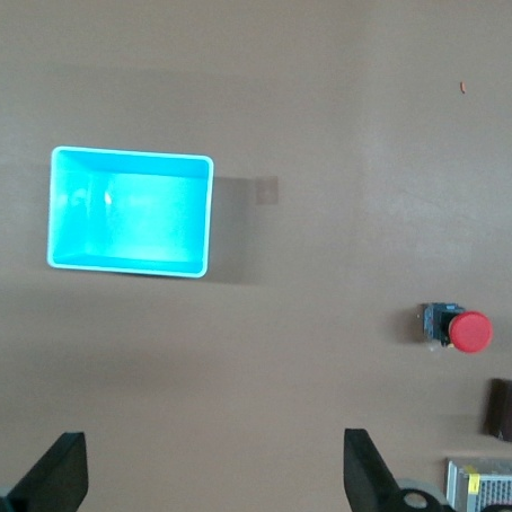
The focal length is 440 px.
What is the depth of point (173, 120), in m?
0.46
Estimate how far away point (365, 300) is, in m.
0.47
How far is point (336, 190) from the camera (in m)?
0.47
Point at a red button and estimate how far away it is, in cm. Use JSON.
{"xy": [470, 327], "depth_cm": 40.2}
